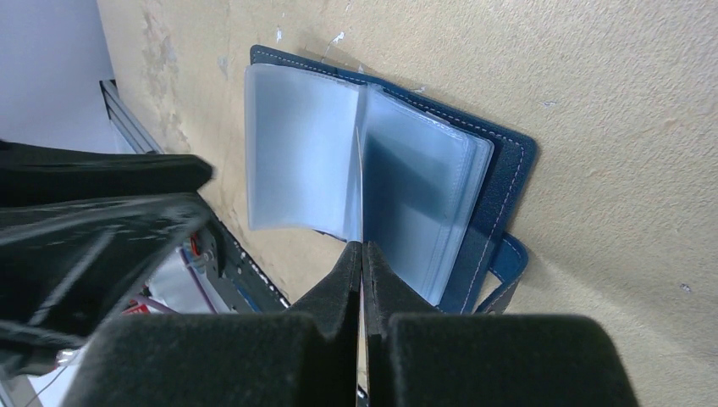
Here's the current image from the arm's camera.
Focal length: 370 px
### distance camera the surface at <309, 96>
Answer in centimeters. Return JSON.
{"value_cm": 18.2}

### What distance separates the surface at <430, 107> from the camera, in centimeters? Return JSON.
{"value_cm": 15.5}

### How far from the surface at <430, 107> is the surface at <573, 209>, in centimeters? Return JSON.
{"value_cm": 6.8}

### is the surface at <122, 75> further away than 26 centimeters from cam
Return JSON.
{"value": true}

